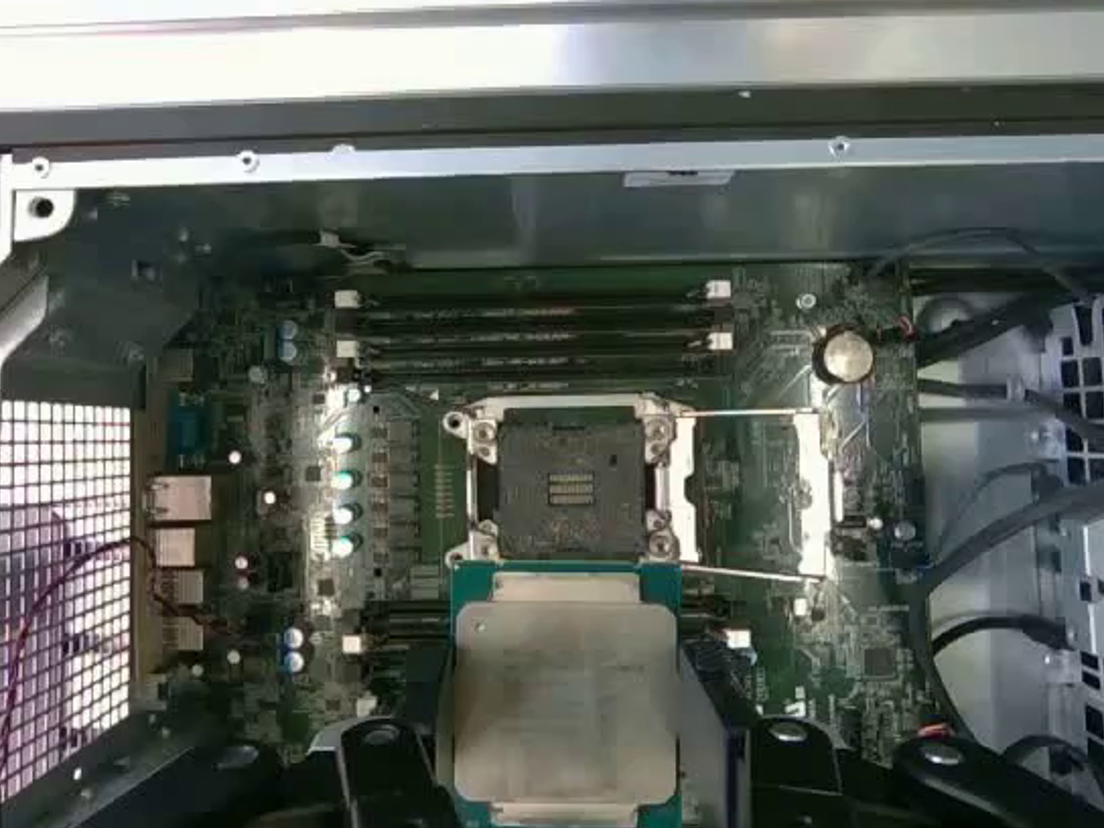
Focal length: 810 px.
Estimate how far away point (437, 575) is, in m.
0.326
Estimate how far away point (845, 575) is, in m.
0.324
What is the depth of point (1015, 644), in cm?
33.3
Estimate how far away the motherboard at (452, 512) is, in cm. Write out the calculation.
Actual size ≈ 30.3 cm
Endpoints: (149, 512), (920, 512)
Apparent size = 920 - 149 = 771 px
Distance = focal length · actual size / apparent size = 810 · 30.3 / 771 = 31.8 cm
